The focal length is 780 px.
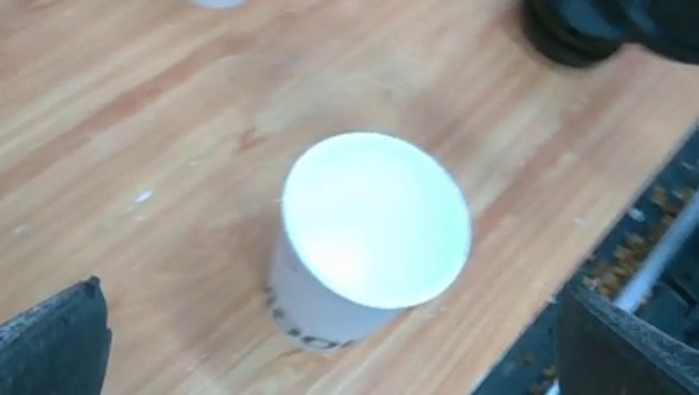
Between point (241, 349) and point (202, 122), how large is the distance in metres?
0.146

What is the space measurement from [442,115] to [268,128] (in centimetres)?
12.7

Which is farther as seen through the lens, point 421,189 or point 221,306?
point 221,306

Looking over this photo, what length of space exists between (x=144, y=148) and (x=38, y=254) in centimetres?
8.9

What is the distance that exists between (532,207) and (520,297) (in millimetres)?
69

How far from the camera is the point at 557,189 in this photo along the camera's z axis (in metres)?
0.544

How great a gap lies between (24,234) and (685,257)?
43.1 centimetres

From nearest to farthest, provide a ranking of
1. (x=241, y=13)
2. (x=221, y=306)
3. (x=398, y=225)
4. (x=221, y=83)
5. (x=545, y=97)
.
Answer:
(x=398, y=225) → (x=221, y=306) → (x=221, y=83) → (x=241, y=13) → (x=545, y=97)

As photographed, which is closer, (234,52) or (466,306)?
(466,306)

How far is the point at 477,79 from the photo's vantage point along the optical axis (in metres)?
0.569

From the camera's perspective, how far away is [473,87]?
22.23 inches

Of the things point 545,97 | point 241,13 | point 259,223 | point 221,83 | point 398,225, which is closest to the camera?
point 398,225

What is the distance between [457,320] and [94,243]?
21.6 centimetres

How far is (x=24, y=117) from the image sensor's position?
1.465 ft

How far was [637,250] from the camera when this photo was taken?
54.7cm

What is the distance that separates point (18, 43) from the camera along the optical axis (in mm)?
469

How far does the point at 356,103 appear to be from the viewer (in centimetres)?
52.5

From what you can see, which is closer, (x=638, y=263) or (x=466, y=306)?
(x=466, y=306)

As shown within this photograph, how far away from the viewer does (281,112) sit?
50.3 cm

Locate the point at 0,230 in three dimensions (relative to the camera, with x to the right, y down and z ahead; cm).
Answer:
(-18.7, 1.8, 41.2)

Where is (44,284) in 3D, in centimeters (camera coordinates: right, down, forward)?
(-16.1, 4.6, 40.5)

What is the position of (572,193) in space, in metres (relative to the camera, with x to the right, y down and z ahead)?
(0.155, -0.003, 0.545)

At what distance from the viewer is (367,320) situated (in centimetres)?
35.6
